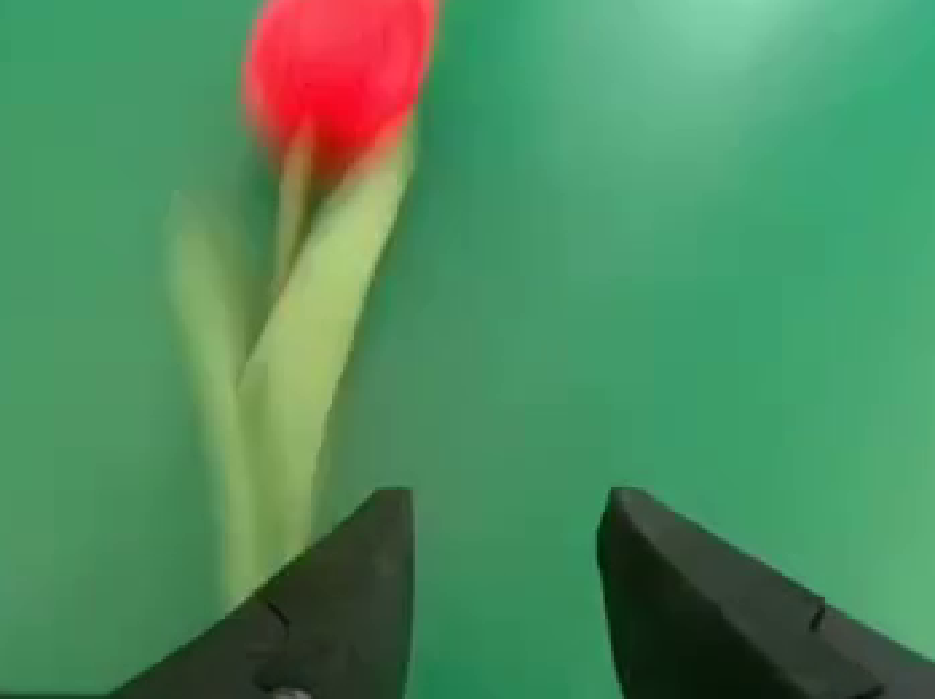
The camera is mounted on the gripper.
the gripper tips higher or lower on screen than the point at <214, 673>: higher
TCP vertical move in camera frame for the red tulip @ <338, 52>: up
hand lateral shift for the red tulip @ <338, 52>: 23 millimetres left
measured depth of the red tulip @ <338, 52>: 162 millimetres
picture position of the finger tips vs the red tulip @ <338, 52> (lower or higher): lower
